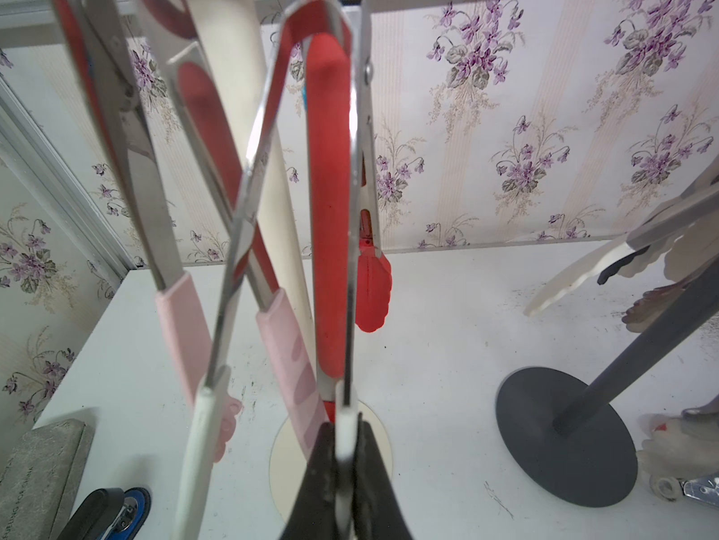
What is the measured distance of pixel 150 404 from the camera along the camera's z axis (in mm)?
398

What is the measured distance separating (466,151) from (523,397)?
343 millimetres

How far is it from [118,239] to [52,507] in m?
0.399

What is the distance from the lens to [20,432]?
41.2 centimetres

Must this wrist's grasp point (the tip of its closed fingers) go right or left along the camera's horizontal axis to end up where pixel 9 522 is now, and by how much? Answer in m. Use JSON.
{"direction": "left", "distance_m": 0.348}

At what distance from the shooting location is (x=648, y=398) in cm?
38.5

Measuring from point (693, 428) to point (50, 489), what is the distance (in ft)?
1.859

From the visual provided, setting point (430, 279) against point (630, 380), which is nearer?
point (630, 380)

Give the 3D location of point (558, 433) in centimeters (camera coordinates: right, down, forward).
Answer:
(22.5, 17.4, 35.7)

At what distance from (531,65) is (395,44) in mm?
190

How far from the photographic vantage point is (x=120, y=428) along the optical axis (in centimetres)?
37.8

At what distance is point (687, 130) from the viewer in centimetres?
49.0

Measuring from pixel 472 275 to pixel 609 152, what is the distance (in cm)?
28.3

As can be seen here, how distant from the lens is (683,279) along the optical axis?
0.255 meters

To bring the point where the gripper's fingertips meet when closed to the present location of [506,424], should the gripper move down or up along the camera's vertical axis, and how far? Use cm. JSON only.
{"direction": "down", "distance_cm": 12.1}

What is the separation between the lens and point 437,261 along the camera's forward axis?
55.1 centimetres

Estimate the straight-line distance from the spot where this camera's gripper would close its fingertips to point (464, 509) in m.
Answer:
0.307

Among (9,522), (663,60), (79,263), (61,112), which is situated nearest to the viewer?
(9,522)

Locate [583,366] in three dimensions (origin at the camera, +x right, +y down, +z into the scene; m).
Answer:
(0.294, 0.119, 0.413)

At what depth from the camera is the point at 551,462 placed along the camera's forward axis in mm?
340

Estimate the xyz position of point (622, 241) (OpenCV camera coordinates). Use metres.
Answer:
(0.154, -0.016, 0.184)

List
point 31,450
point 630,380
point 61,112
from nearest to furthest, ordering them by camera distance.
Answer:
point 630,380 < point 31,450 < point 61,112

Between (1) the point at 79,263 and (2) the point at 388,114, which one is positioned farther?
(1) the point at 79,263

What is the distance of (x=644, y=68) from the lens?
0.430 meters

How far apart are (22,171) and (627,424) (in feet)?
2.805

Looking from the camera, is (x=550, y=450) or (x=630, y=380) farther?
(x=550, y=450)

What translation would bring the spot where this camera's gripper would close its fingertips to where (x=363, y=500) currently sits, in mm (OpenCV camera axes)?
(5, -3, -30)
